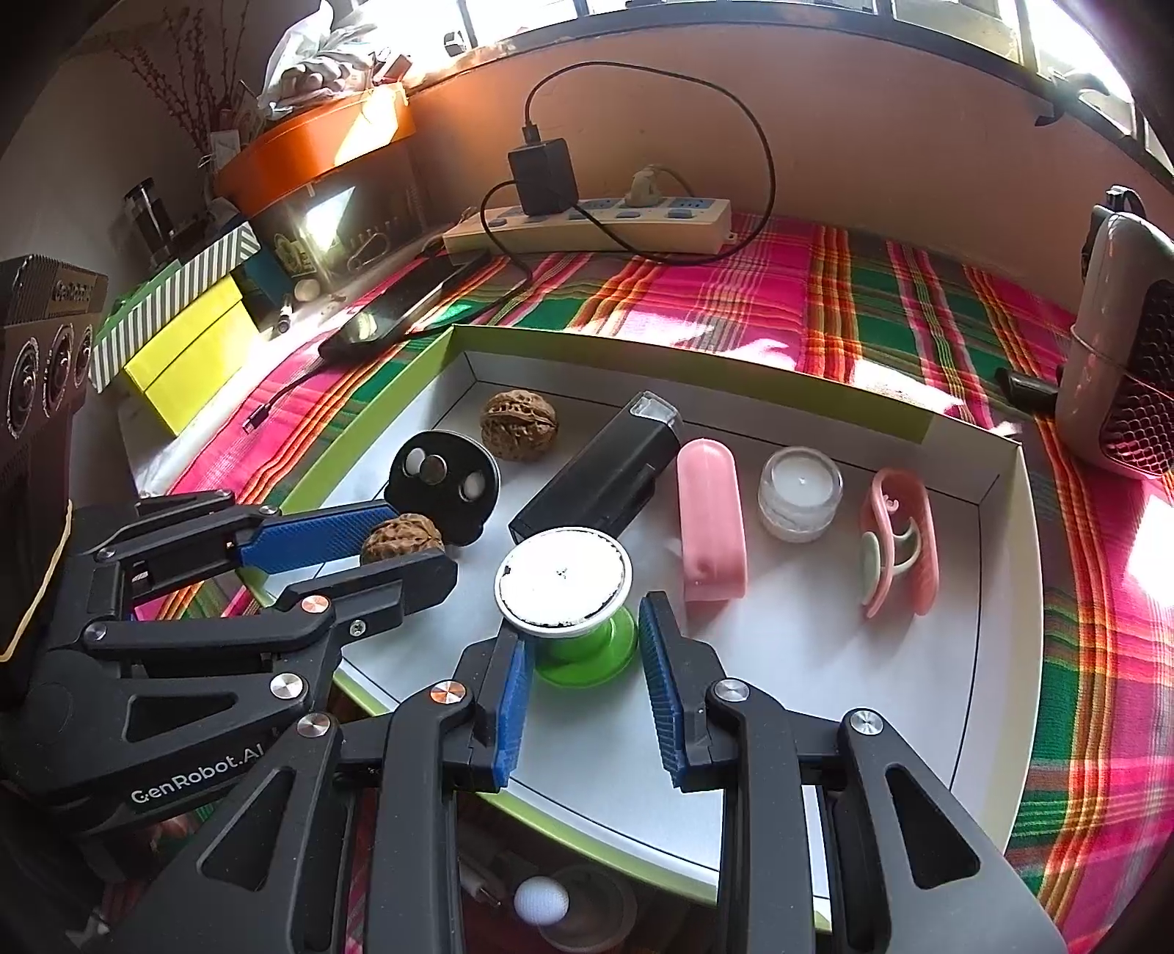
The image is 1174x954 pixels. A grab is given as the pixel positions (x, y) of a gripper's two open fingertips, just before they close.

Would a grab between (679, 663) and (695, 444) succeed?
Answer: Yes

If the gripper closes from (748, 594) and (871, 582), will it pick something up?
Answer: No

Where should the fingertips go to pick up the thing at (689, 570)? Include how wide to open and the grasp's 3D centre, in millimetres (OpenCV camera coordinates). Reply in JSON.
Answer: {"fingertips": [[643, 544], [769, 534]], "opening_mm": 40, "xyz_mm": [38, 14, 136]}

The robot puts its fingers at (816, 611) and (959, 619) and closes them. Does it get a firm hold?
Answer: Yes

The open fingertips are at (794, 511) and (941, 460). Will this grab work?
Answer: No

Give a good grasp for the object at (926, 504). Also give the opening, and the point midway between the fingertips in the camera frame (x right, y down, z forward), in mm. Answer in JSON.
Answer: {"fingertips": [[794, 606], [962, 534]], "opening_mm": 74, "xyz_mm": [97, 24, 117]}

